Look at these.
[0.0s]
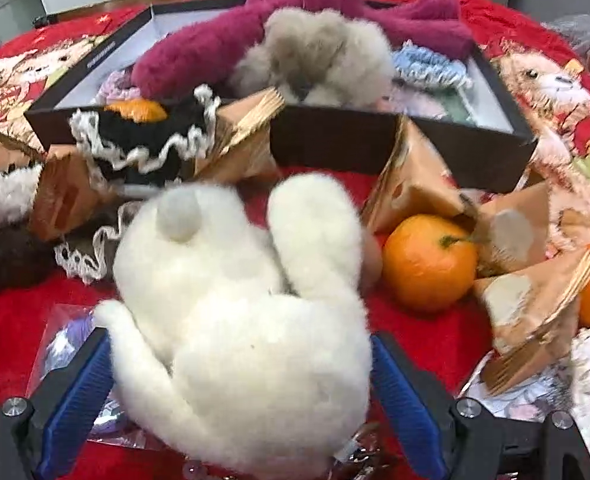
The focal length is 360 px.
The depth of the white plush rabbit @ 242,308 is 8.8 cm.
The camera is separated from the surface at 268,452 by 7.6 cm.
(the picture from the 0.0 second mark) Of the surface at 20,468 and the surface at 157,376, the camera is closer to the surface at 20,468.
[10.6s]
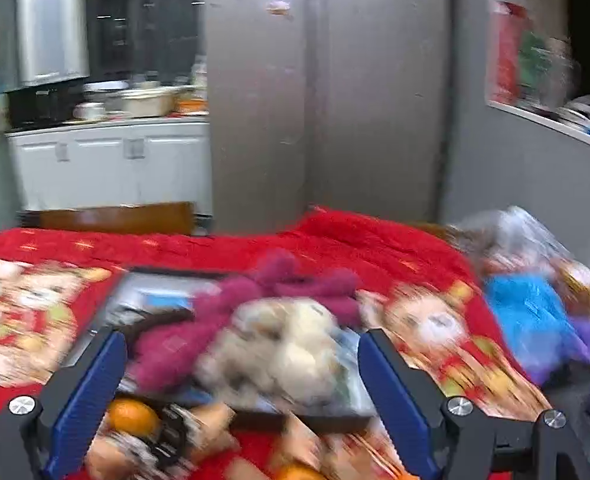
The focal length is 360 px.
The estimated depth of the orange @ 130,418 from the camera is 26.1 cm.
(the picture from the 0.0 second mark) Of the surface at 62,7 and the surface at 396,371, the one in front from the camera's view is the surface at 396,371.
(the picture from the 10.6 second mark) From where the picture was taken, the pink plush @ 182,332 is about 34.9 cm away.
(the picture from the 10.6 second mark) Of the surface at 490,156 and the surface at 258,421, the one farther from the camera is the surface at 490,156.
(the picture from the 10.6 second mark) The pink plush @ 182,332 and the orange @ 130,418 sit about 10.9 cm from each other.
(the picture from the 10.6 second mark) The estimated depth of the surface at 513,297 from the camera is 42.2 cm.
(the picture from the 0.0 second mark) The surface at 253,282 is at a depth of 10.2 cm.
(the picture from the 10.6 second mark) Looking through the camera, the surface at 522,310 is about 38.9 cm away.
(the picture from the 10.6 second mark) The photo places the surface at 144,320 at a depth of 35.2 cm.
